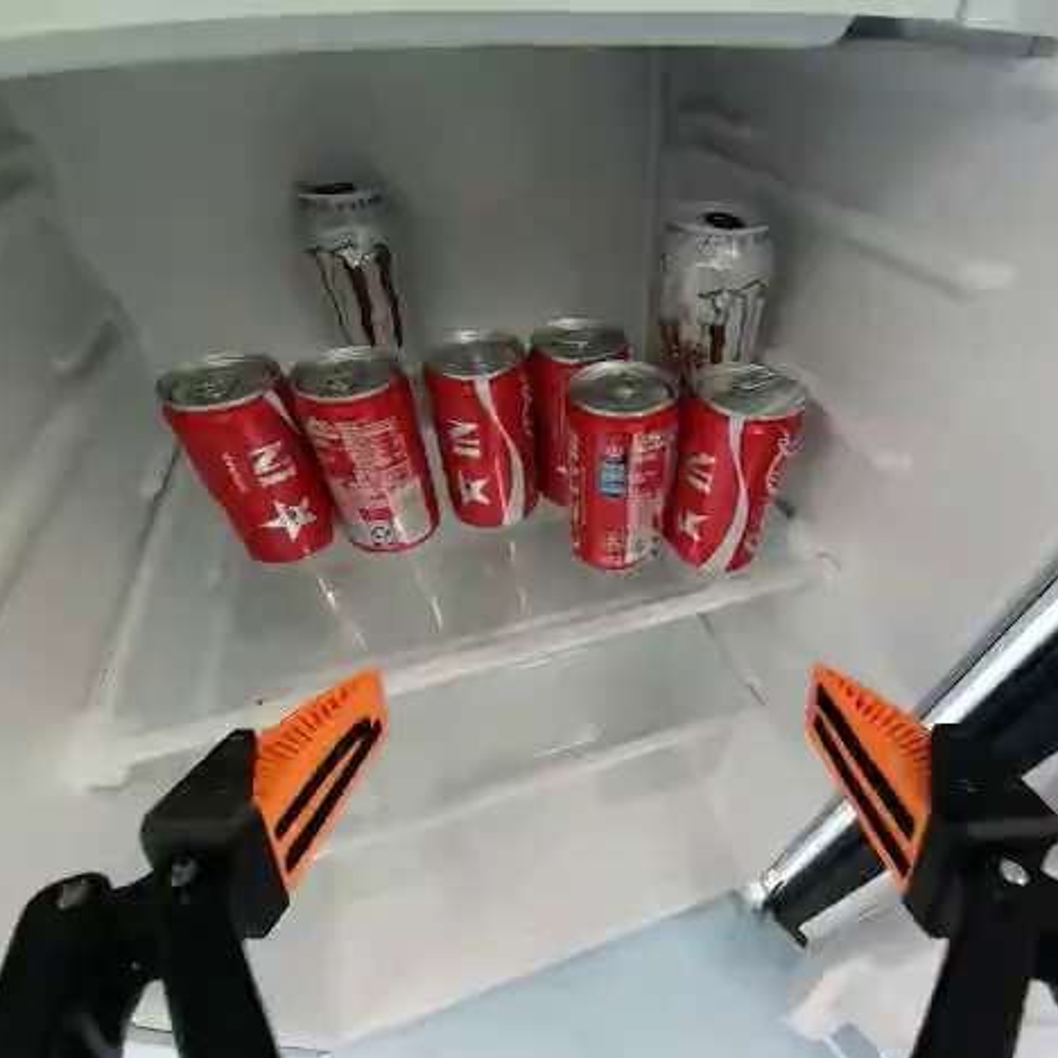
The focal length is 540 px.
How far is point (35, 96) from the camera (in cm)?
26.7
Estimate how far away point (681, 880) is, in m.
0.549
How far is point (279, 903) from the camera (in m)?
0.121
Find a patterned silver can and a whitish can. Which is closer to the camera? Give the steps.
Patterned silver can: pixel (351, 258), depth ≈ 31.3 cm
Whitish can: pixel (717, 297), depth ≈ 28.2 cm
Depths: 28.2 < 31.3
Closer: whitish can
